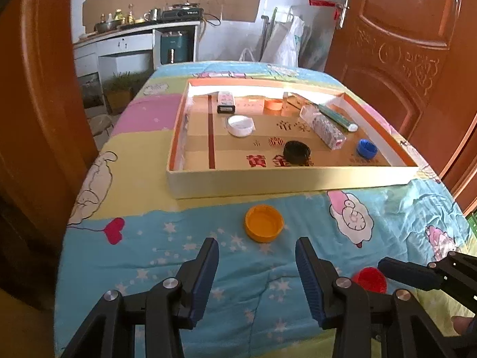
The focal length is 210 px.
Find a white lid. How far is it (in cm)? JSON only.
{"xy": [240, 125], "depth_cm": 23.7}
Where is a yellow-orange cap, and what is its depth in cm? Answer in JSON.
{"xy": [264, 223], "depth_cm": 16.5}
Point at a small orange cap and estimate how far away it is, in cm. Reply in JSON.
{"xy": [273, 104], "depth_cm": 30.2}
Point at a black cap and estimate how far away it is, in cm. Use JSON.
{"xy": [297, 152], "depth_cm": 22.6}
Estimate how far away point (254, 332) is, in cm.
11.2
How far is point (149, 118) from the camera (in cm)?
25.6
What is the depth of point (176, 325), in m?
0.06
